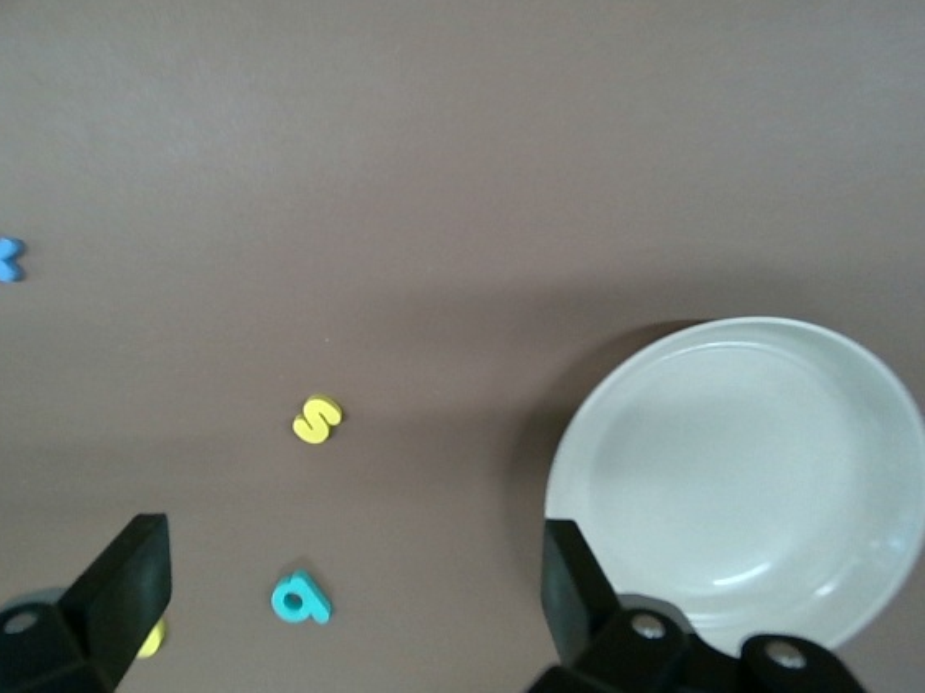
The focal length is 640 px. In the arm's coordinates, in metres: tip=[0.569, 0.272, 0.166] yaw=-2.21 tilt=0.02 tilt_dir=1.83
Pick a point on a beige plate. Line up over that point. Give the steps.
Beige plate: pixel (860, 399)
Spot straight below the gripper: (384, 369)
Error right in the picture ≈ 0.246 m
Error up in the picture ≈ -0.017 m
Picture right, in the arm's axes = (cos(yaw), sin(yaw)) = (cos(-2.21), sin(-2.21)) = (-0.597, -0.803)
Picture up, in the arm's axes = (-sin(yaw), cos(yaw)) = (0.803, -0.597)
Move = error right × picture right + error up × picture up = 0.246 × (-0.597, -0.803) + (-0.017) × (0.803, -0.597) = (-0.161, -0.187) m
Goal = tip + move = (0.569, 0.272) + (-0.161, -0.187) = (0.408, 0.085) m
Length of the move = √((-0.161)² + (-0.187)²) = 0.247 m
Lined up before moving (within 0.02 m)? 0.247 ≥ 0.02, so no
